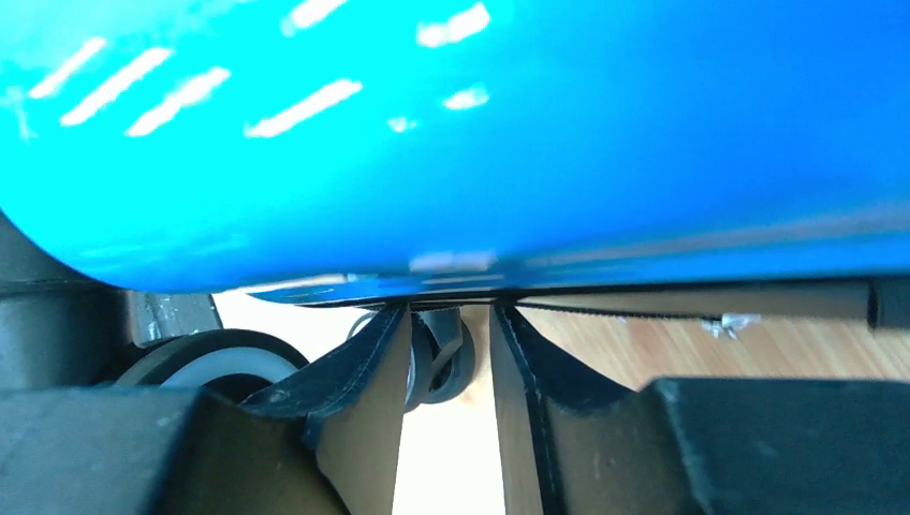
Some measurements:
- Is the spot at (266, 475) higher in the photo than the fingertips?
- No
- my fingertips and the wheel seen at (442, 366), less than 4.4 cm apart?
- No
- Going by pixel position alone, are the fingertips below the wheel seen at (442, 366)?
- No
